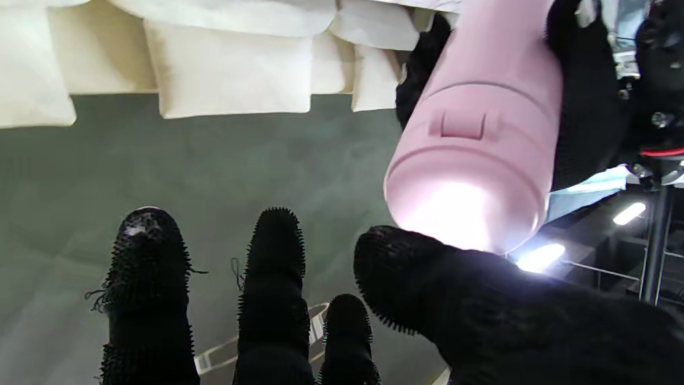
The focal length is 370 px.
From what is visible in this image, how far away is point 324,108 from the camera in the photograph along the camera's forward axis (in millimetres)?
836

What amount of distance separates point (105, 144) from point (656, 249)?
1.239 metres

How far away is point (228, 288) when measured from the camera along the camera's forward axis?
2.297 feet

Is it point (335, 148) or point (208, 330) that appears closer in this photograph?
point (208, 330)

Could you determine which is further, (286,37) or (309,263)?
(309,263)

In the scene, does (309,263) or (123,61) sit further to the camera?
(309,263)

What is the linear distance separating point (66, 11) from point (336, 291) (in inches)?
28.34

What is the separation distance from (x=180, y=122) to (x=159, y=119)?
0.110 ft

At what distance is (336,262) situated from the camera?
2.897 ft

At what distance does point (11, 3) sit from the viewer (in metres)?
0.452

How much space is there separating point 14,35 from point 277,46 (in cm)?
39.1

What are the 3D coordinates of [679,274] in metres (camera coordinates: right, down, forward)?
(3.389, 0.825, 3.550)

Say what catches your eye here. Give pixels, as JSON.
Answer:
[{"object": "thermos", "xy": [482, 111]}]

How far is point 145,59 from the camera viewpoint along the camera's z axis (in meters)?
0.578

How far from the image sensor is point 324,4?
726 millimetres

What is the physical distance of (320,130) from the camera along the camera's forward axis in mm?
831

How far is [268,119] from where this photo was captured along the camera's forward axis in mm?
743

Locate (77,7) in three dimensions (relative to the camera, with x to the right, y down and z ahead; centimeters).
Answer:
(-36.2, -25.2, 50.9)
